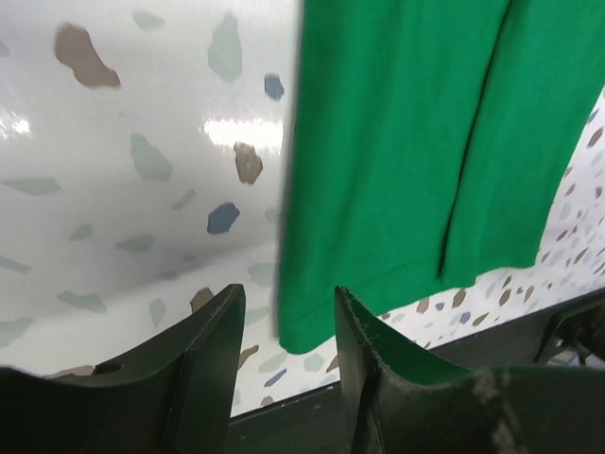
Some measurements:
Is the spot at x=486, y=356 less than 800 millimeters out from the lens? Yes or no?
yes
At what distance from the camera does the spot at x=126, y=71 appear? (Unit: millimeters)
Estimated at 114 millimeters.
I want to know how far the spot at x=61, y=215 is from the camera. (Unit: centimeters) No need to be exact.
The camera is 12 centimeters from the spot at x=61, y=215.
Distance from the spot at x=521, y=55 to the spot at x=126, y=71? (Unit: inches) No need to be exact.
Best guess: 7 inches.
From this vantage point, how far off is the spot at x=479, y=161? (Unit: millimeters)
Around 207 millimeters.
